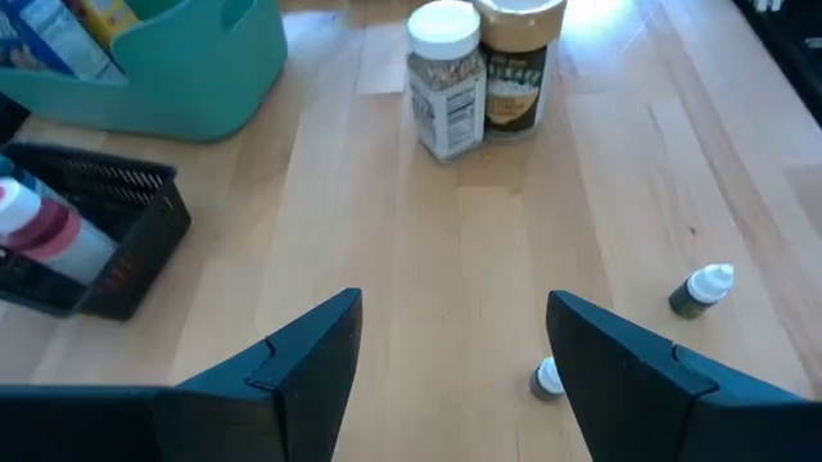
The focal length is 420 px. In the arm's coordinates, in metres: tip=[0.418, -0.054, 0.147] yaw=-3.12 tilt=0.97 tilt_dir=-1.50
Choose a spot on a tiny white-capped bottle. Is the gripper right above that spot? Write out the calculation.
Tiny white-capped bottle: pixel (707, 288)
Going straight down, the gripper lands at: (452, 424)
Gap right in the image ≈ 0.142 m
Gap up in the image ≈ 0.059 m
Image right, in the arm's axes = (cos(yaw), sin(yaw)) = (cos(-3.12), sin(-3.12)) = (-1.000, -0.022)
Image up, in the arm's axes = (-sin(yaw), cos(yaw)) = (0.022, -1.000)
Move = gap right · image right + gap up · image up = 0.142 · (-1.000, -0.022) + 0.059 · (0.022, -1.000) = (-0.141, -0.062) m
New position = tip + move = (0.418, -0.054) + (-0.141, -0.062) = (0.277, -0.116) m
Distance to move = √((-0.141)² + (-0.062)²) = 0.154 m
Lined up (within 0.02 m)? 0.154 ≥ 0.02, so no
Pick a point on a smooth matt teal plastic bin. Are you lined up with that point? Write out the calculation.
Smooth matt teal plastic bin: pixel (201, 57)
Going straight down, the gripper lands at: (452, 424)
Gap right in the image ≈ -0.174 m
Gap up in the image ≈ 0.236 m
Image right, in the arm's axes = (cos(yaw), sin(yaw)) = (cos(-3.12), sin(-3.12)) = (-1.000, -0.022)
Image up, in the arm's axes = (-sin(yaw), cos(yaw)) = (0.022, -1.000)
Move = gap right · image right + gap up · image up = -0.174 · (-1.000, -0.022) + 0.236 · (0.022, -1.000) = (0.179, -0.232) m
New position = tip + move = (0.418, -0.054) + (0.179, -0.232) = (0.597, -0.286) m
Distance to move = √(0.179² + (-0.232)²) = 0.293 m
Lined up (within 0.02 m)? 0.293 ≥ 0.02, so no
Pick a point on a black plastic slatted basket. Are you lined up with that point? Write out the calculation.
Black plastic slatted basket: pixel (121, 190)
Going straight down, the gripper lands at: (452, 424)
Gap right in the image ≈ -0.247 m
Gap up in the image ≈ 0.163 m
Image right, in the arm's axes = (cos(yaw), sin(yaw)) = (cos(-3.12), sin(-3.12)) = (-1.000, -0.022)
Image up, in the arm's axes = (-sin(yaw), cos(yaw)) = (0.022, -1.000)
Move = gap right · image right + gap up · image up = -0.247 · (-1.000, -0.022) + 0.163 · (0.022, -1.000) = (0.251, -0.158) m
New position = tip + move = (0.418, -0.054) + (0.251, -0.158) = (0.669, -0.212) m
Distance to move = √(0.251² + (-0.158)²) = 0.297 m
Lined up (within 0.02 m)? 0.297 ≥ 0.02, so no
